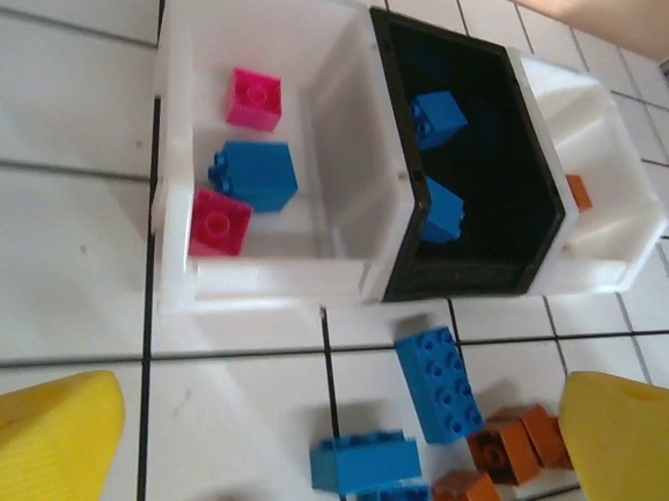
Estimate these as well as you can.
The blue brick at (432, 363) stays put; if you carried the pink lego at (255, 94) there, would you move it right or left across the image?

right

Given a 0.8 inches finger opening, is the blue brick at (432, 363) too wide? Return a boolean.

true

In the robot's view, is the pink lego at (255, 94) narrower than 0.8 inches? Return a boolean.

false

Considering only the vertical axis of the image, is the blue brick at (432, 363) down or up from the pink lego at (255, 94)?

down

